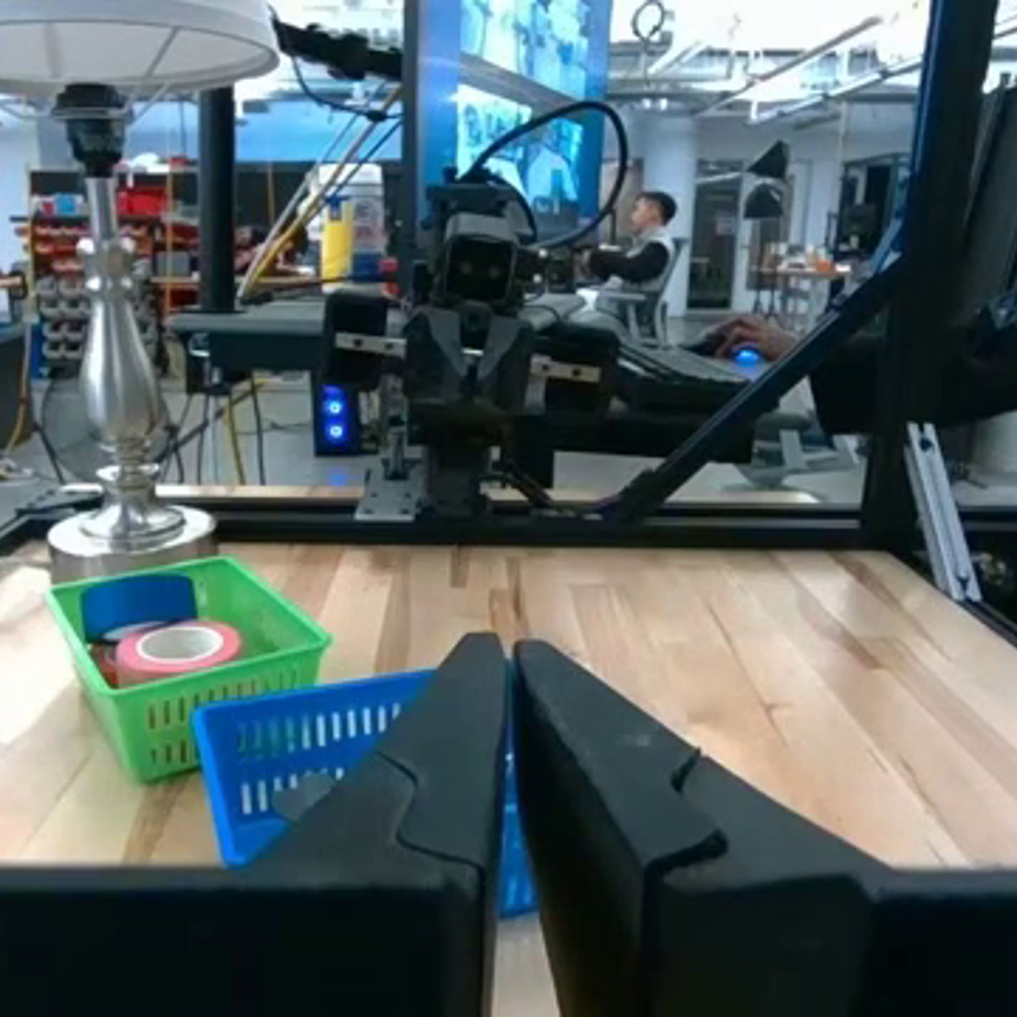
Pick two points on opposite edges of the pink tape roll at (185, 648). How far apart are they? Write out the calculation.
Physical size ≈ 6.4 cm
Edges: (118, 663), (239, 636)
Size in the image = √((239 - 118)² + (663 - 636)²) = 124 px
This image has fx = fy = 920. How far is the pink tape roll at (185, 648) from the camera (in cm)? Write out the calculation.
Depth = focal length · physical size / size in the image = 920 · 6.4 / 124 = 47.5 cm
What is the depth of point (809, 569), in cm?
62.5
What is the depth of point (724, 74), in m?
3.209
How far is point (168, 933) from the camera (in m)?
0.036
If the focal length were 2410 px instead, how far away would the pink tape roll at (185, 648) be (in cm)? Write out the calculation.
Depth = focal length · physical size / size in the image = 2410 · 6.4 / 124 = 124.4 cm
